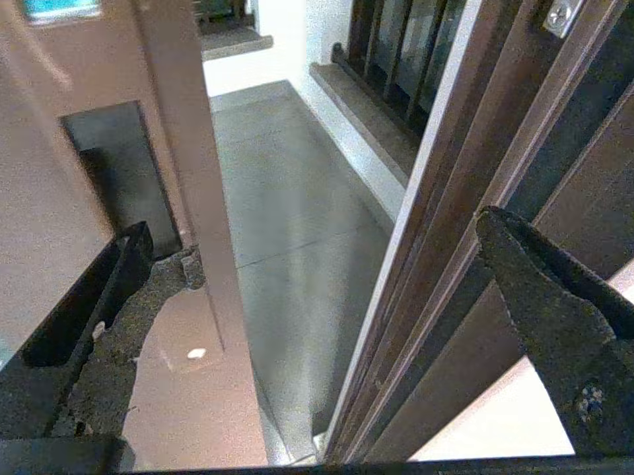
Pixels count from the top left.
**how far the surface at (x=296, y=422) from the surface at (x=296, y=372)
A: 2.4 inches B: 11.1 inches C: 5.1 inches**
C

**how far the surface at (x=294, y=259) from the surface at (x=282, y=349)
A: 16.6 inches B: 8.0 inches C: 5.5 inches D: 11.5 inches**
D

**how far the surface at (x=283, y=383) from the surface at (x=297, y=301)
A: 4.8 inches B: 9.6 inches**
B

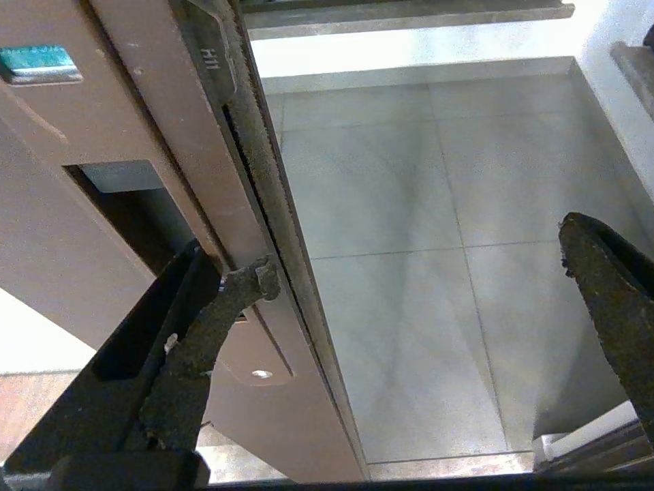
**how far the surface at (x=330, y=209) from the surface at (x=494, y=157)
A: 22.2 inches B: 32.3 inches C: 10.5 inches D: 15.3 inches**
A

**how far the surface at (x=418, y=386) from the surface at (x=646, y=38)
A: 30.7 inches B: 47.4 inches**
B

**how far the surface at (x=336, y=224) from the surface at (x=520, y=370)
A: 26.4 inches B: 40.6 inches**
A

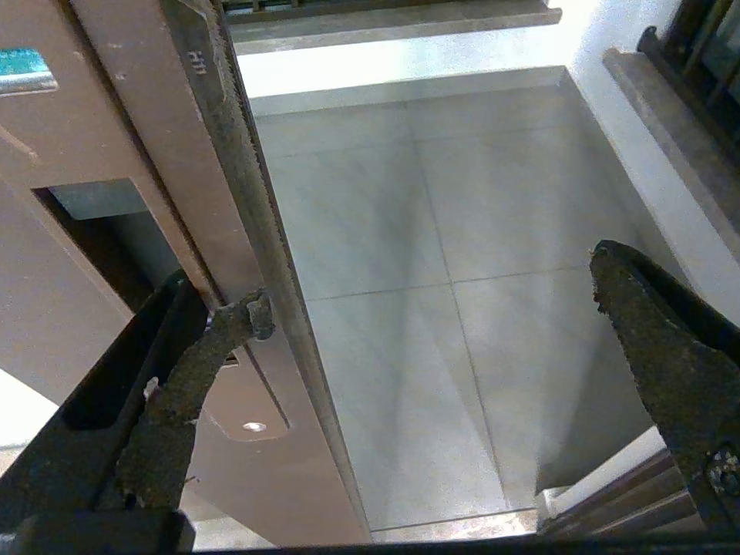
**how far the surface at (x=381, y=188) from the surface at (x=536, y=222)
A: 17.8 inches B: 34.0 inches**
A

**how far the surface at (x=543, y=311) from the surface at (x=384, y=460)
A: 85.5 inches B: 34.0 inches C: 21.4 inches D: 53.9 inches**
C

**how far the surface at (x=677, y=45) from the surface at (x=716, y=95)
A: 12.9 inches B: 7.6 inches**
B

